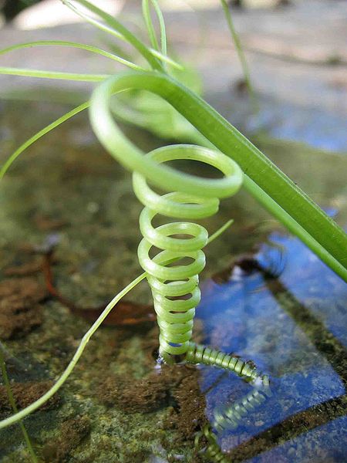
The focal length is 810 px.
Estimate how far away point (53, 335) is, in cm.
19.5
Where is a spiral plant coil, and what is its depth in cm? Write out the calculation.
Location: (169, 204)
Edges: (116, 77), (185, 353)
Size in the image = sqrt((185 - 116)**2 + (353 - 77)**2) = 284 px
Actual size ~ 5.5 cm
Distance = focal length * actual size / size in the image = 810 * 5.5 / 284 = 15.7 cm
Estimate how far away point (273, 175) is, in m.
0.165
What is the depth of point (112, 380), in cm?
18.0
